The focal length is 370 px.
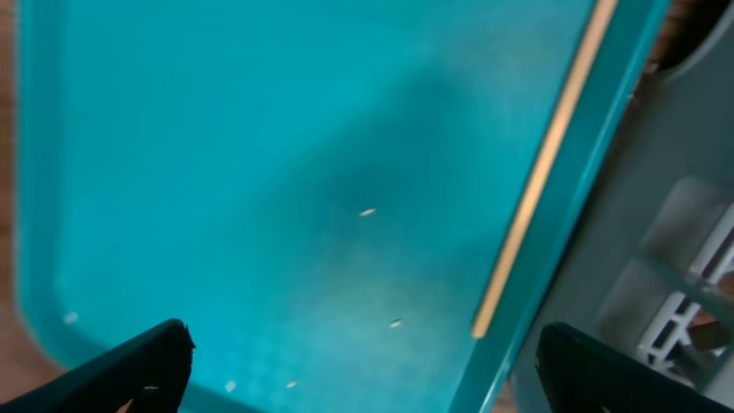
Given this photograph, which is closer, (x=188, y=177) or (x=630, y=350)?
(x=630, y=350)

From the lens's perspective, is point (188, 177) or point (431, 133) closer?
point (431, 133)

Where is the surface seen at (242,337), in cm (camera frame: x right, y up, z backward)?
(-7.6, -8.3, -23.3)

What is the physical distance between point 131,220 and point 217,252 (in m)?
0.061

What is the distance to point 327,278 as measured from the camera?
0.211 m

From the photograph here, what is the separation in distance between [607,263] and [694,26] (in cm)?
10.3

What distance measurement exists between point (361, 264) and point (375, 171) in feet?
0.170

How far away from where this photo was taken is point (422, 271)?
0.197 m

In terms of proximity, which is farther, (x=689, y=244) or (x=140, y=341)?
(x=689, y=244)

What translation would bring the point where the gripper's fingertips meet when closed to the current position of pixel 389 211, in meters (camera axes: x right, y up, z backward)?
(0.013, 0.031, -0.100)

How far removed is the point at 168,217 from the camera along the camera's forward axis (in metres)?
0.225

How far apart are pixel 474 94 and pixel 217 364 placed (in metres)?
0.225

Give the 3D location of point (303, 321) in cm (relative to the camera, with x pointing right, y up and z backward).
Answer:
(-3.6, -6.9, -22.0)

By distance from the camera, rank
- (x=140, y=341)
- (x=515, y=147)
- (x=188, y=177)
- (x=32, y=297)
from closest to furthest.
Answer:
(x=140, y=341), (x=515, y=147), (x=188, y=177), (x=32, y=297)

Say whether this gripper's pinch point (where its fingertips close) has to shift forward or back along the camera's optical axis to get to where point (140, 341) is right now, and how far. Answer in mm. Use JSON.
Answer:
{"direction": "back", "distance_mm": 18}

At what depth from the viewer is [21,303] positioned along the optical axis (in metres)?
0.246

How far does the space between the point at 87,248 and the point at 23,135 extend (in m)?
0.077

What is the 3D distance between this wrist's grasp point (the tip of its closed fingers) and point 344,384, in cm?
14.9

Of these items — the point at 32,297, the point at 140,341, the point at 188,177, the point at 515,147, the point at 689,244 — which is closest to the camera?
the point at 140,341

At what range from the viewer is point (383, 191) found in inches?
7.59

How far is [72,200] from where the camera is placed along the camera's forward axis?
0.238 metres

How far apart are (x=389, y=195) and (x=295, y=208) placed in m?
0.053

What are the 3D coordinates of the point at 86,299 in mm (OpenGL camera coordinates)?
(-192, -66, -255)

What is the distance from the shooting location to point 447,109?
17.7 cm

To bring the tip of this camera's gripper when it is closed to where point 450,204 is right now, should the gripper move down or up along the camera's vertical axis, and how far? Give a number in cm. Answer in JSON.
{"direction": "up", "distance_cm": 3.5}

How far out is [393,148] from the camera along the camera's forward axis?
187mm

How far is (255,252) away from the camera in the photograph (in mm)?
217
